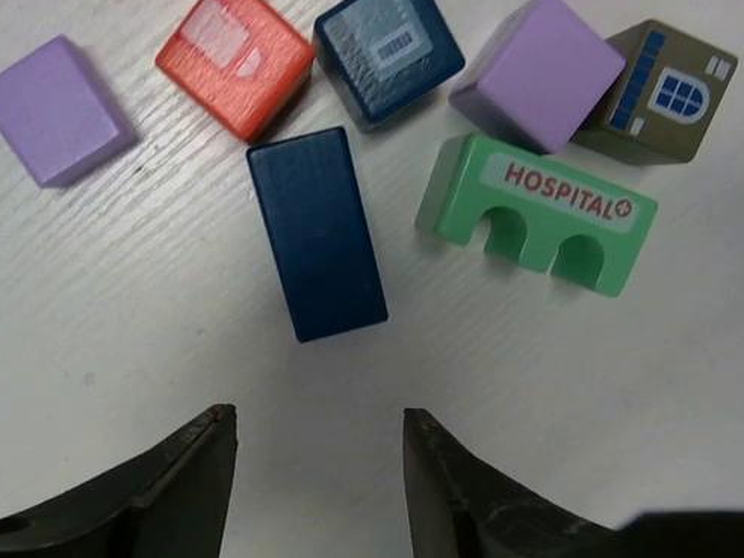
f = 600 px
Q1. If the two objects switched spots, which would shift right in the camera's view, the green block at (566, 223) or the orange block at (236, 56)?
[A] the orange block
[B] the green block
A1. A

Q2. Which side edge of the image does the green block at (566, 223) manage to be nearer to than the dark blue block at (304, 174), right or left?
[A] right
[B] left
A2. A

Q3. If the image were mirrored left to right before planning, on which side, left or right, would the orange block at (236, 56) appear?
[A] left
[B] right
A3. B

